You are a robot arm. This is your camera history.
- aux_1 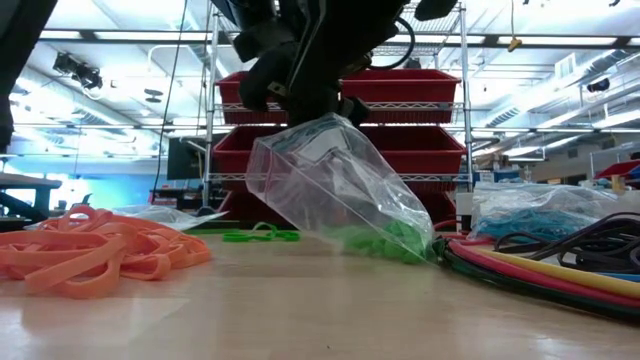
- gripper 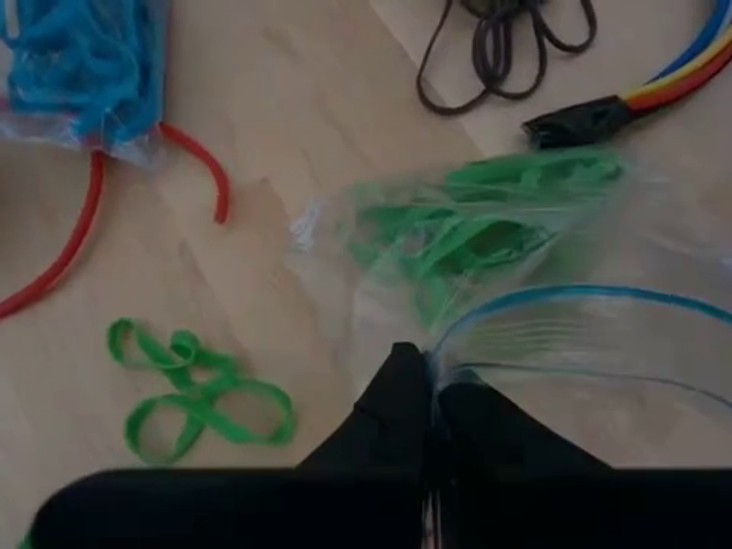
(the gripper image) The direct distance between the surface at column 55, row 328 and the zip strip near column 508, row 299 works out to 18.6 centimeters.
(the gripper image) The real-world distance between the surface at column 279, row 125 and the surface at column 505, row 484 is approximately 20.0 centimeters.
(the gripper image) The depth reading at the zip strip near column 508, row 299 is 19.8 centimeters.
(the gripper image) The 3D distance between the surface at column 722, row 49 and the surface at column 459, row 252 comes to 14.9 centimeters.
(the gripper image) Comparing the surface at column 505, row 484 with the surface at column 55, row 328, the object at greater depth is the surface at column 55, row 328.
